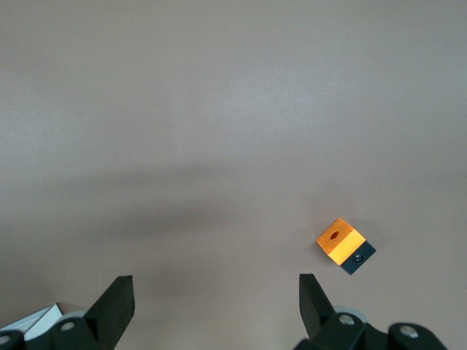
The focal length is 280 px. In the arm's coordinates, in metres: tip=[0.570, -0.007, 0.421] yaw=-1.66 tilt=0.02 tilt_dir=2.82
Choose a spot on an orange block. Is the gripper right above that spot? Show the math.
Orange block: pixel (339, 243)
Spot straight below the gripper: (229, 176)
Gap right in the picture ≈ 0.210 m
Gap up in the picture ≈ -0.123 m
Picture right, in the arm's axes = (cos(yaw), sin(yaw)) = (cos(-1.66), sin(-1.66)) = (-0.089, -0.996)
Picture up, in the arm's axes = (-sin(yaw), cos(yaw)) = (0.996, -0.089)
Move = gap right · picture right + gap up · picture up = 0.210 · (-0.089, -0.996) + (-0.123) · (0.996, -0.089) = (-0.141, -0.198) m
Goal = tip + move = (0.570, -0.007) + (-0.141, -0.198) = (0.429, -0.205) m
Length of the move = √((-0.141)² + (-0.198)²) = 0.243 m
Lined up (within 0.02 m)? 0.243 ≥ 0.02, so no
